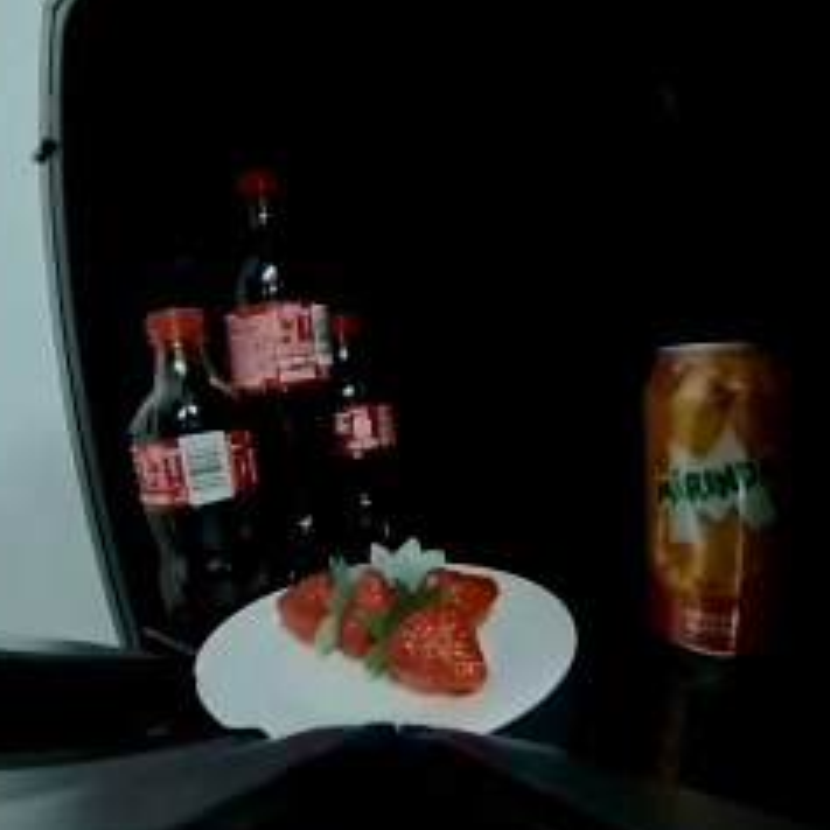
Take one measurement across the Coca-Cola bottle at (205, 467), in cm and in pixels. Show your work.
Actual size ≈ 5.4 cm
Endpoints: (138, 477), (253, 461)
Size in pixels = √((253 − 138)² + (477 − 461)²) = 116 px
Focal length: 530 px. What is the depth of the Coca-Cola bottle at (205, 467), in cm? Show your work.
Distance from the camera = focal length × actual size ÷ size in pixels = 530 × 5.4 ÷ 116 = 24.7 cm
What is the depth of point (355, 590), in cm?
20.5
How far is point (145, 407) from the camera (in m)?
0.235
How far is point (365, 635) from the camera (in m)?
0.193
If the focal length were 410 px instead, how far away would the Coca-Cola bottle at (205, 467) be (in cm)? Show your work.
Distance from the camera = focal length × actual size ÷ size in pixels = 410 × 5.4 ÷ 116 = 19.1 cm
